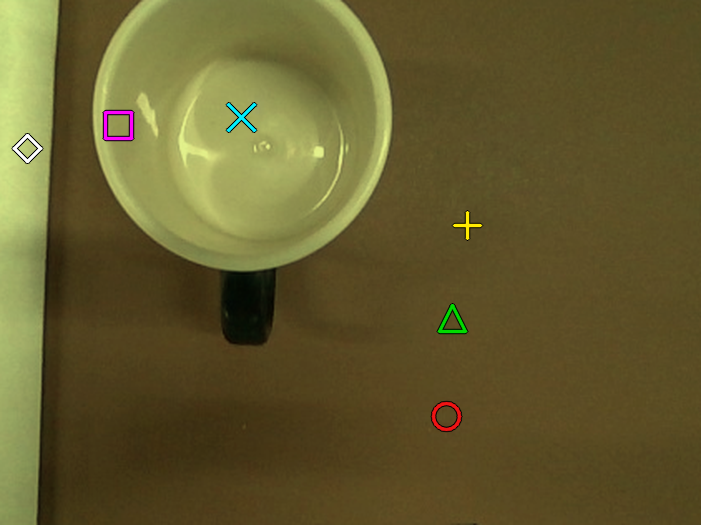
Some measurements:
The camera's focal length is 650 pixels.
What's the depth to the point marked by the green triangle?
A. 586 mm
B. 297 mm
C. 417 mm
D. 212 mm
B
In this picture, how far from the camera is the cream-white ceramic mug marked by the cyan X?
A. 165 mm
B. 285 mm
B
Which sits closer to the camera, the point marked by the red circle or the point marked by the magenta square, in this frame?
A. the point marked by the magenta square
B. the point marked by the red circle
A
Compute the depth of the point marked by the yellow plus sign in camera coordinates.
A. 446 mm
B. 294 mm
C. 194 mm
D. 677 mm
B
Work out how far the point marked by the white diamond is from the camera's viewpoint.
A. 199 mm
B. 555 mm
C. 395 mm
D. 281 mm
D
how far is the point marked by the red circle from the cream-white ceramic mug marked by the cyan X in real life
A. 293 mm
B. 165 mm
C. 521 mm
B
